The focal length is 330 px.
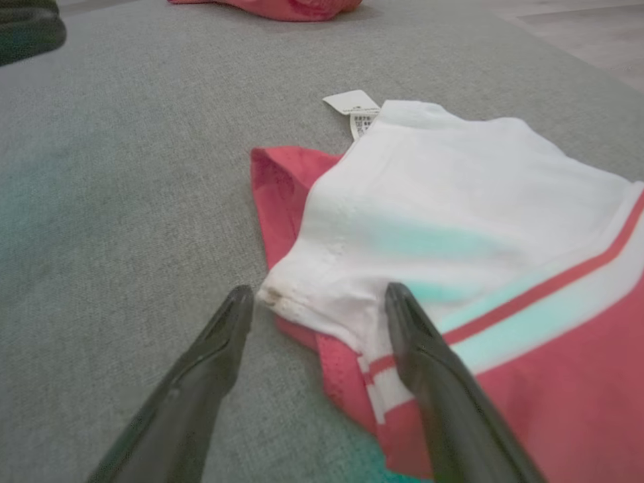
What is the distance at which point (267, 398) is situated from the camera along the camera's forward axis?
0.101m

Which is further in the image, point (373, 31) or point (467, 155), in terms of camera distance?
point (373, 31)

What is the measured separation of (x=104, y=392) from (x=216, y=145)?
132mm

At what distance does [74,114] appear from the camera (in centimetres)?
20.6

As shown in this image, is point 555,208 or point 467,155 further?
point 467,155

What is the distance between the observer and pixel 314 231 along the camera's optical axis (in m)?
0.121

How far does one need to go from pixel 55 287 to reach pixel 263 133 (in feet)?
0.410

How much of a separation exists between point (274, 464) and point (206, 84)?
0.750ft

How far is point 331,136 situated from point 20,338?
0.544 feet

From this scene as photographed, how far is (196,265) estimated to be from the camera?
0.446ft

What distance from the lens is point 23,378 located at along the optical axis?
107 mm

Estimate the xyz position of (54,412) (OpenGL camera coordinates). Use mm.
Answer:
(-89, -57, -101)

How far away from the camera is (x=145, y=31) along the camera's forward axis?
28.0cm

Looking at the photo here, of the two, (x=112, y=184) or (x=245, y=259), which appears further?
(x=112, y=184)

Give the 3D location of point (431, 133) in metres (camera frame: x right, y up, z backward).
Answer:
(0.052, 0.052, -0.164)

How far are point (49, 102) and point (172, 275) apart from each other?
17.5 cm

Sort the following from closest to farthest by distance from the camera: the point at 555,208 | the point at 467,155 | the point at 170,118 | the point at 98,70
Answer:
the point at 555,208 < the point at 467,155 < the point at 170,118 < the point at 98,70

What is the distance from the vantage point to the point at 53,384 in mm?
107

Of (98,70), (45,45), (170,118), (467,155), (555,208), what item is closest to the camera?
(45,45)

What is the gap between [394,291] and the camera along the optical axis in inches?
3.91

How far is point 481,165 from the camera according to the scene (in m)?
0.149

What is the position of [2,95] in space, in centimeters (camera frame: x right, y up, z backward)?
(-22.0, 10.1, -22.1)
